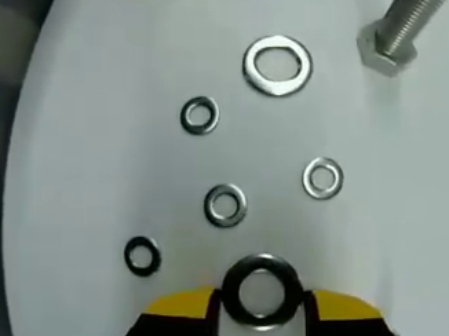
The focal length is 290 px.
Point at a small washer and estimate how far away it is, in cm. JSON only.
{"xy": [320, 164], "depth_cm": 13.1}
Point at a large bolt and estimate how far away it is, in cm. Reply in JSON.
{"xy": [384, 42], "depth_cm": 12.3}
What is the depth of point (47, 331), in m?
0.117
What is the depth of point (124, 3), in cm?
15.6
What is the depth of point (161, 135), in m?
0.136
